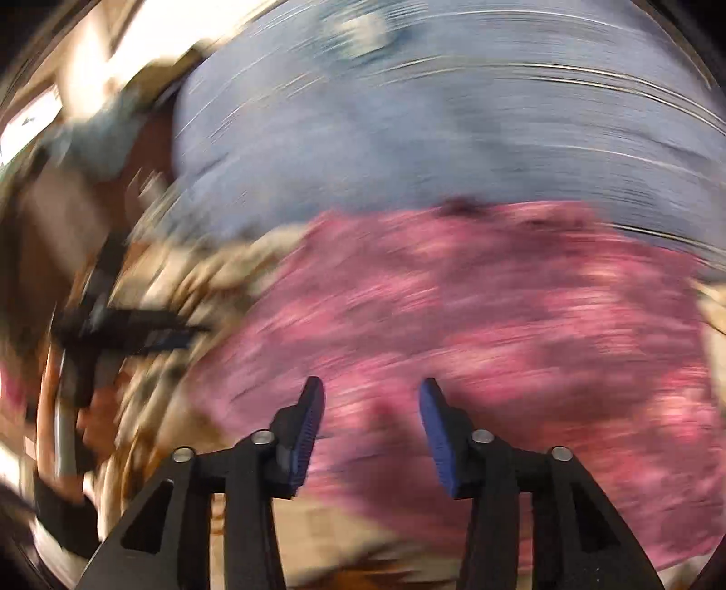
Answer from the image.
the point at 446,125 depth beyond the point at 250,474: 14.6 centimeters
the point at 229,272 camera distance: 37.0 centimeters
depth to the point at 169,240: 41.8 centimeters
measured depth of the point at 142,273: 35.8 centimeters
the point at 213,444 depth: 21.4 centimeters
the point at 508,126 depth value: 18.0 centimeters
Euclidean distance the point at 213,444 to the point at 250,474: 20.9 centimeters
